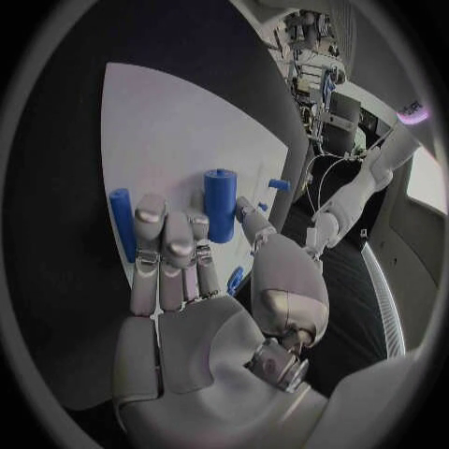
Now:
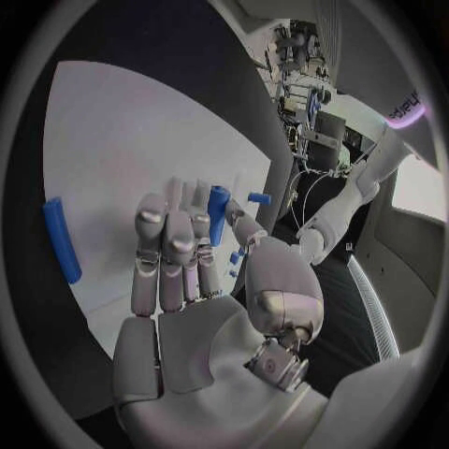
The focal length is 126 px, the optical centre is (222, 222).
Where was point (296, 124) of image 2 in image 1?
[310, 105]
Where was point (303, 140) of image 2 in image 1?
[318, 122]
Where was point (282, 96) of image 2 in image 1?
[294, 77]
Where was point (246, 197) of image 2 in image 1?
[265, 184]
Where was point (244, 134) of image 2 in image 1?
[264, 125]
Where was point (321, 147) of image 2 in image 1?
[336, 129]
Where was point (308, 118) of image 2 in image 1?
[322, 99]
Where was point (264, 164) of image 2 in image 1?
[281, 151]
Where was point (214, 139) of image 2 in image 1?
[239, 133]
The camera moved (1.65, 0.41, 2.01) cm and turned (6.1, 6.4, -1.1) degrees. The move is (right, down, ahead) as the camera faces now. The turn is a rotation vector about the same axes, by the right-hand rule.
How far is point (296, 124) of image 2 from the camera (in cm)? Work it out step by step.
In image 1: (310, 105)
Lens distortion: too large to triangulate
Depth: about 138.3 cm
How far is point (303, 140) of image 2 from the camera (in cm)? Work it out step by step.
In image 1: (318, 122)
Lens distortion: too large to triangulate
Depth: about 96.9 cm
